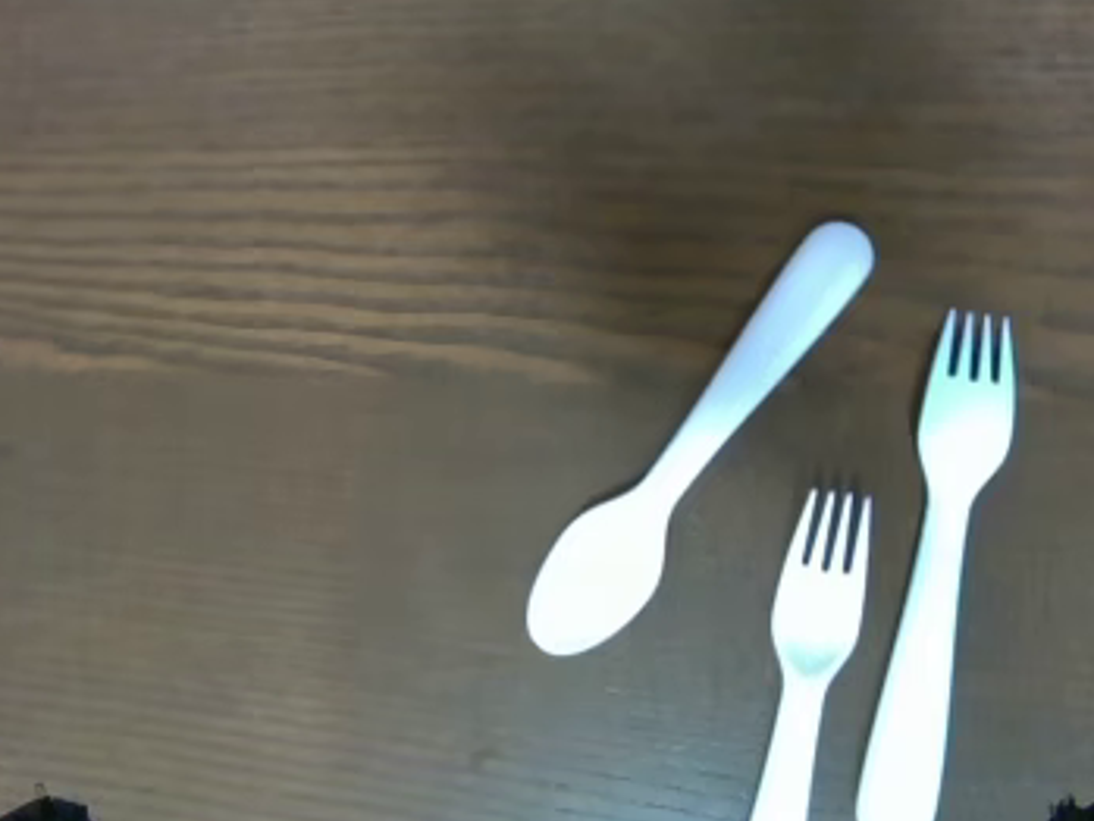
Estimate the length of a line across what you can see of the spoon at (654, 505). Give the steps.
Actual size ≈ 16.1 cm
Edges: (539, 646), (869, 244)
Size in pixels = √((869 - 539)² + (646 - 244)²) = 520 px
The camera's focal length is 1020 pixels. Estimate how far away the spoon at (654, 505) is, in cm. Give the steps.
Depth = focal length · actual size / size in pixels = 1020 · 16.1 / 520 = 31.6 cm
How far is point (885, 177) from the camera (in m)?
0.317
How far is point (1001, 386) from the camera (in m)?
0.299
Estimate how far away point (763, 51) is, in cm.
32.9
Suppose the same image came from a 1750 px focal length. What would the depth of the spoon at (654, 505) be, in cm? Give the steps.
Depth = focal length · actual size / size in pixels = 1750 · 16.1 / 520 = 54.2 cm
